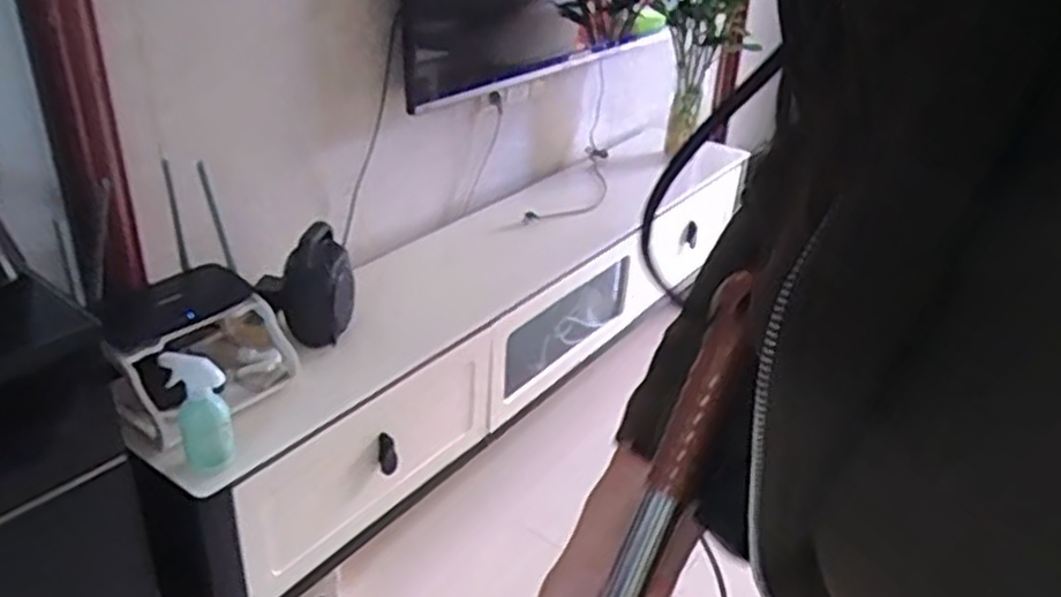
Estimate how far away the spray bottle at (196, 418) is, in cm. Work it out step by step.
Endpoints: (181, 352), (217, 470)
True size: about 16.8 cm
Apparent size = sqrt((217 - 181)^2 + (470 - 352)^2) = 123 px
Focal length: about 830 px
Depth = focal length * true size / apparent size = 830 * 16.8 / 123 = 113.4 cm
